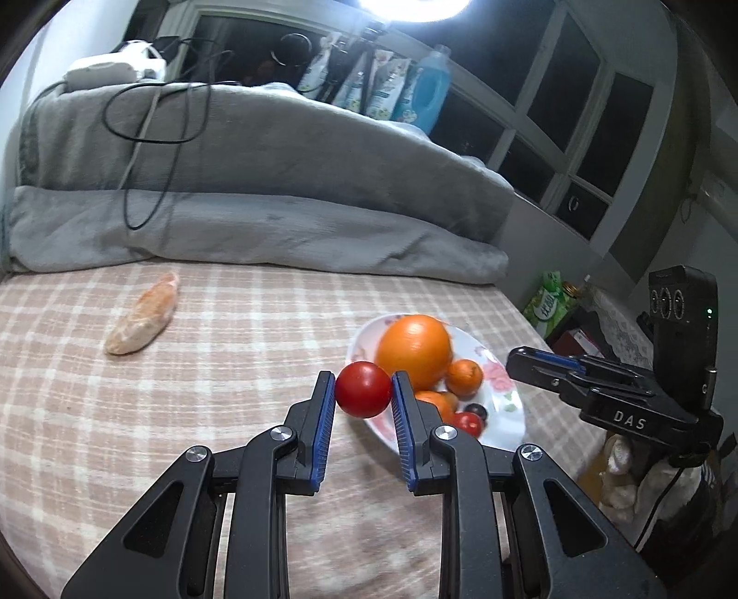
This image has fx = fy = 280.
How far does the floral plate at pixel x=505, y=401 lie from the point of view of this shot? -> 0.245 metres.
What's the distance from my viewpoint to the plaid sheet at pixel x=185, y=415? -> 0.160 metres.
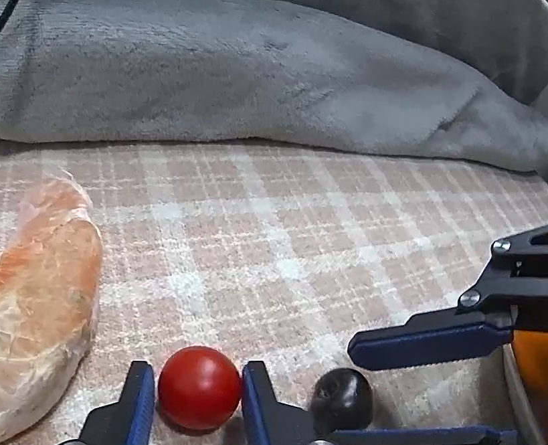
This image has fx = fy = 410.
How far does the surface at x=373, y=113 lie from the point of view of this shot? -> 0.273 metres.
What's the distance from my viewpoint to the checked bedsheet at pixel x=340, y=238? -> 0.206 metres.
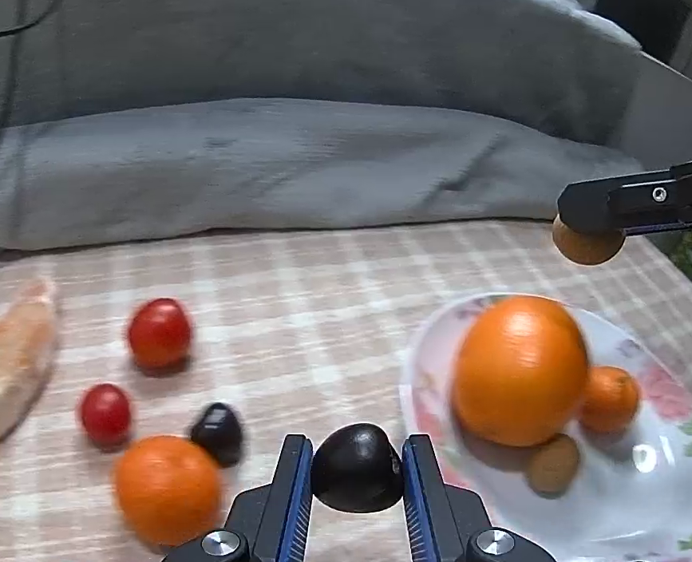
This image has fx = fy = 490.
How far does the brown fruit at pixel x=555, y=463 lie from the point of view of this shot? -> 0.190 metres.
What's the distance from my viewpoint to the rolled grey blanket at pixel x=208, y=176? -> 0.284 metres.
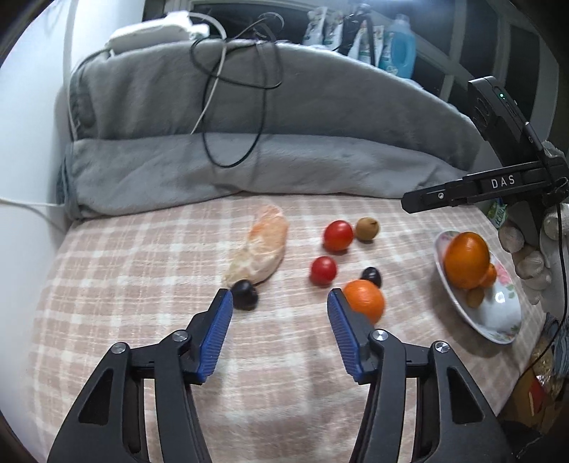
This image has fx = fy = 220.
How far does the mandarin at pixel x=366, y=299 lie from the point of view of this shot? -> 0.152 metres.
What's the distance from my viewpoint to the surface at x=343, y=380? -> 0.131 metres.
